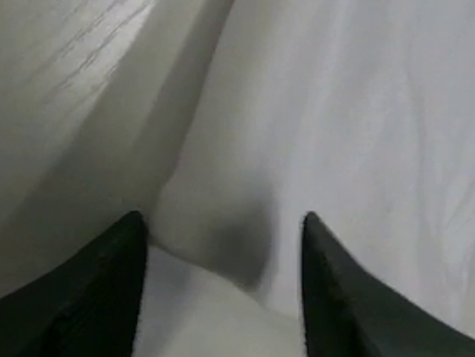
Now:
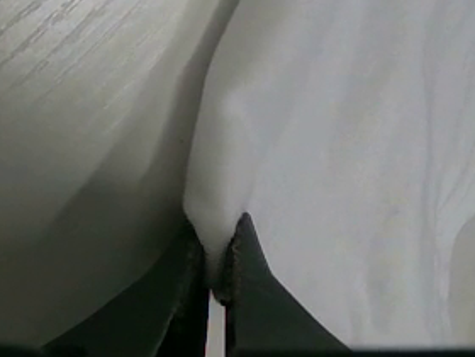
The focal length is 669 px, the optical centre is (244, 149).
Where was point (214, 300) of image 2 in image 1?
on the gripper
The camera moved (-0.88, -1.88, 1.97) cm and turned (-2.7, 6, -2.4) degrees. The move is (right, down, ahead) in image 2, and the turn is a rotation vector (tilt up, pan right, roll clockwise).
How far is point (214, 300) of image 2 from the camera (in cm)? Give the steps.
Same point in image 1: it moves with the camera, so can't triangulate
Depth ≈ 9.5 cm
